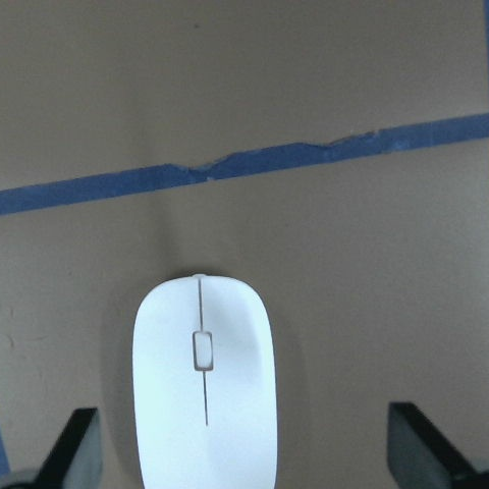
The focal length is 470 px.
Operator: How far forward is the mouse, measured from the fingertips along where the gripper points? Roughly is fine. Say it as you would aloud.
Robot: one inch
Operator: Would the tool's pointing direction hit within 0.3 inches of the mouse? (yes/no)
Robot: no
